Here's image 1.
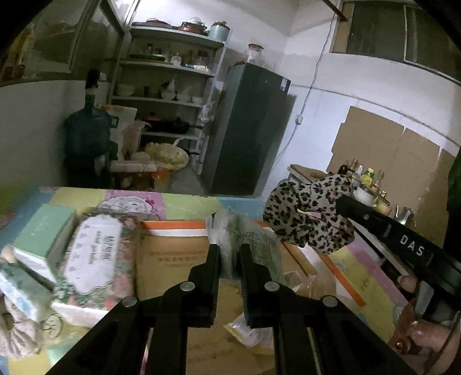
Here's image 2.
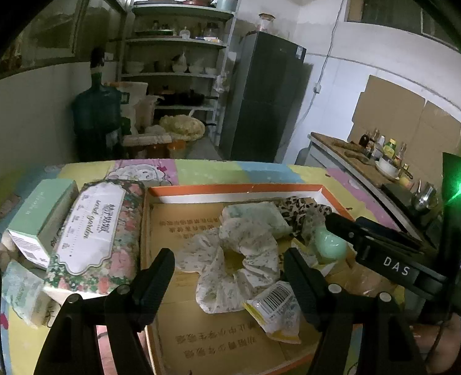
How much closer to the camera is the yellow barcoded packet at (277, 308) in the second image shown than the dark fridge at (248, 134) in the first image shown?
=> 1.799 m
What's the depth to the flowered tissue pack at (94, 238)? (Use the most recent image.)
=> Approx. 0.121 m
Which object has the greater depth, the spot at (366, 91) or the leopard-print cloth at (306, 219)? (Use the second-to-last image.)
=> The spot at (366, 91)
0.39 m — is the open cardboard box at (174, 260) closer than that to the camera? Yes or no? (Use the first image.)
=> Yes
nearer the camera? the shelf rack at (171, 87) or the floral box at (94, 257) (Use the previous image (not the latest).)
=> The floral box
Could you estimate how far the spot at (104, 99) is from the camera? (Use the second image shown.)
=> Approx. 0.651 m
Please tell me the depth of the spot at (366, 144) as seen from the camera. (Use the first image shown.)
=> Approx. 1.182 m
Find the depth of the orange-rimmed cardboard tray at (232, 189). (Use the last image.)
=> Approx. 0.268 m
